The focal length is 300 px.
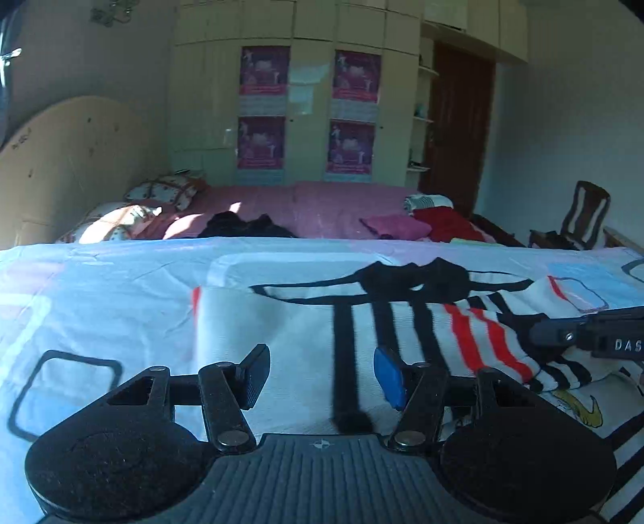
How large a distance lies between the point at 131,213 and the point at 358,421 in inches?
45.80

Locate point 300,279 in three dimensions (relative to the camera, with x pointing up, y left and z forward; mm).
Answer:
(0, 24, 350)

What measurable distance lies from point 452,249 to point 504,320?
20.6 cm

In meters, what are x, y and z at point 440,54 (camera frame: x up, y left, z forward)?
(2.331, -1.229, 2.296)

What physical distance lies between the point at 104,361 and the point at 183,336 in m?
0.082

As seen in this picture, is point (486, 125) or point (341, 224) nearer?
point (341, 224)

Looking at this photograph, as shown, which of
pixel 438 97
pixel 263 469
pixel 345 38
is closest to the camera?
pixel 263 469

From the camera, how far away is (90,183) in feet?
3.488

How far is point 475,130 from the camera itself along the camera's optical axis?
2.798 metres

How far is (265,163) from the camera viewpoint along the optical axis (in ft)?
7.700

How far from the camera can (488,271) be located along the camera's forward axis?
39.3 cm

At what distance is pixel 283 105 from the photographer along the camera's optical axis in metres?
2.118

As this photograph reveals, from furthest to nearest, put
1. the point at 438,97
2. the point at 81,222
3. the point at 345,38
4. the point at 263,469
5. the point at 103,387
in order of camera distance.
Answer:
the point at 438,97, the point at 345,38, the point at 81,222, the point at 103,387, the point at 263,469

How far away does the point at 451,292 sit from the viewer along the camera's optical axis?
1.113ft

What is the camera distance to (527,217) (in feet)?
8.233

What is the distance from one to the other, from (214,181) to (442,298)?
243.6 centimetres

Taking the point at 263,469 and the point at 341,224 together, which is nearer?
the point at 263,469

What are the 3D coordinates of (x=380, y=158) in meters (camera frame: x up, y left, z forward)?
(1.057, -0.508, 2.448)

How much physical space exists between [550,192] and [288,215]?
2472mm

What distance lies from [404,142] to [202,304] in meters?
2.610

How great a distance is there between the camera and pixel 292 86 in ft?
6.688

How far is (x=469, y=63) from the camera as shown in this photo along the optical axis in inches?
92.71
